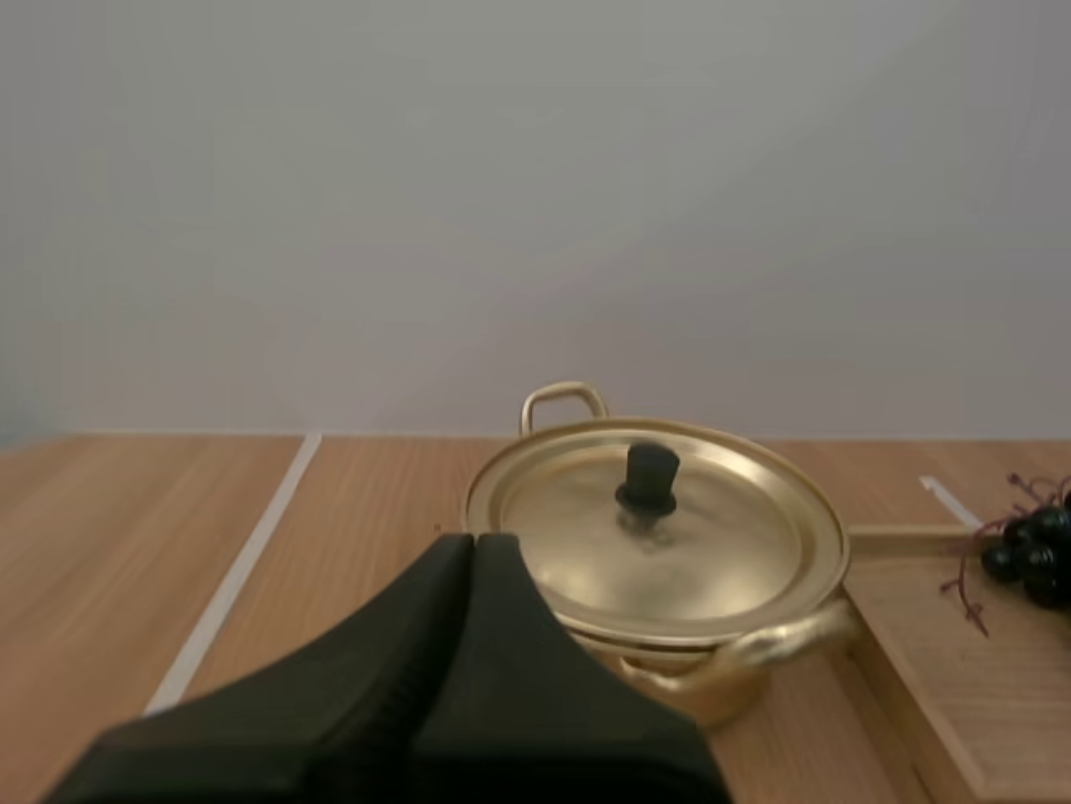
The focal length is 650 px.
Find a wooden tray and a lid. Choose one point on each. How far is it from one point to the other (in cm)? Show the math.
Wooden tray: pixel (976, 707), depth ≈ 34.0 cm
Lid: pixel (730, 540), depth ≈ 34.9 cm
Difference in the image plane ≈ 15.5 cm
Depth difference = 34.9 - 34.0 = 0.9 cm
Distance = sqrt(difference in the image plane^2 + depth difference^2) = sqrt(15.5^2 + 0.9^2) = 15.5 cm
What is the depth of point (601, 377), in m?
0.58
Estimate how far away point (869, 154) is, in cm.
49.4
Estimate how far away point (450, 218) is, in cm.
51.0
